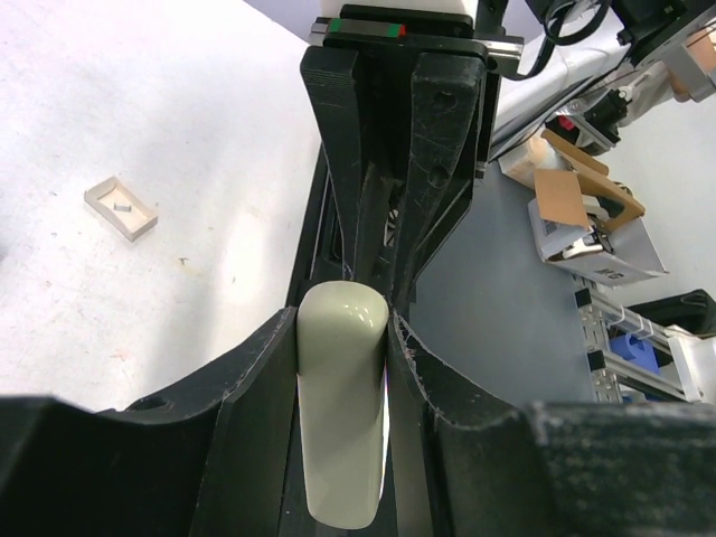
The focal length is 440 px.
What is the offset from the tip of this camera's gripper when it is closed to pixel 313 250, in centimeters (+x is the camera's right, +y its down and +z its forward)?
(-4.2, -4.4, 34.9)

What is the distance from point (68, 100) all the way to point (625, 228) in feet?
3.064

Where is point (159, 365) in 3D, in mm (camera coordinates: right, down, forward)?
(-161, 75, 358)

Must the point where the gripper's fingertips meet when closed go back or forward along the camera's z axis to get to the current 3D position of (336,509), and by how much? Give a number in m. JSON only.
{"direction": "forward", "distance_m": 0.031}

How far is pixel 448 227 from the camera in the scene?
0.748 feet

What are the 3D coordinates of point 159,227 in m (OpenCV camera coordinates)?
(-0.182, -0.042, 0.406)

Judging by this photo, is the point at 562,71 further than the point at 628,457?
Yes

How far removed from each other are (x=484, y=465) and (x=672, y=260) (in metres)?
2.508

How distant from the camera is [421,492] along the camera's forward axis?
6.5 centimetres

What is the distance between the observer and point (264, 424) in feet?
0.312

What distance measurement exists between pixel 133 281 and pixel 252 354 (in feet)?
1.040

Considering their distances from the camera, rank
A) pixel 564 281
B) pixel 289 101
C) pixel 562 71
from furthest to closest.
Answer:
pixel 564 281 → pixel 289 101 → pixel 562 71

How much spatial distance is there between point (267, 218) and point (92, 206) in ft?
0.549

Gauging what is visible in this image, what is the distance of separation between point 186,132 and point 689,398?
954 millimetres

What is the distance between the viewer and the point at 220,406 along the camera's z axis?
0.072 metres

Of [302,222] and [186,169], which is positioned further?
[302,222]

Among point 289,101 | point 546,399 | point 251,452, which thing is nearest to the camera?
point 251,452

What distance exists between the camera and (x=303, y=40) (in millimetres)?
681

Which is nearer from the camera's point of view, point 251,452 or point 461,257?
point 251,452

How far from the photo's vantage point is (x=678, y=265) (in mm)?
2036

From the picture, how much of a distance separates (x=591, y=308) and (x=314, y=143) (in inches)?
22.03

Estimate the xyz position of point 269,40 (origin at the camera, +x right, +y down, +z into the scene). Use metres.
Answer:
(-0.120, -0.322, 0.603)

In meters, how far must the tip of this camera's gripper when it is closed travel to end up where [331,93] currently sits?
0.087

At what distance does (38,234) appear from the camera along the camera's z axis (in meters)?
0.346

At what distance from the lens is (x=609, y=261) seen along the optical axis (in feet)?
2.407

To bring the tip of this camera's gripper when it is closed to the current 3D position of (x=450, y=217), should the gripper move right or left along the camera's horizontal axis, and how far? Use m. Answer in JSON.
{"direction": "right", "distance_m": 0.054}

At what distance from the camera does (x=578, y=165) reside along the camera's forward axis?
0.840 m
